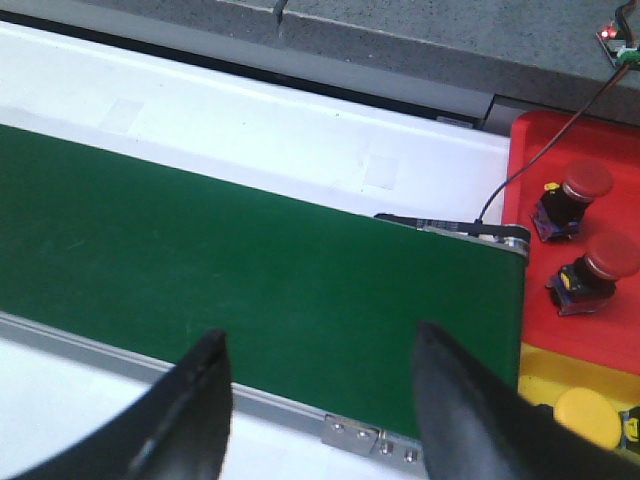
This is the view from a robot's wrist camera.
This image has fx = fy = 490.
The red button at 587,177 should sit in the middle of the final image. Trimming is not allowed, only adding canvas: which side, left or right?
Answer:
right
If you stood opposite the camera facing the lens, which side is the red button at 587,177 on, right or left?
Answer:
left
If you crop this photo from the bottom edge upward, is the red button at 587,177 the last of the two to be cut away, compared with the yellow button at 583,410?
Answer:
yes
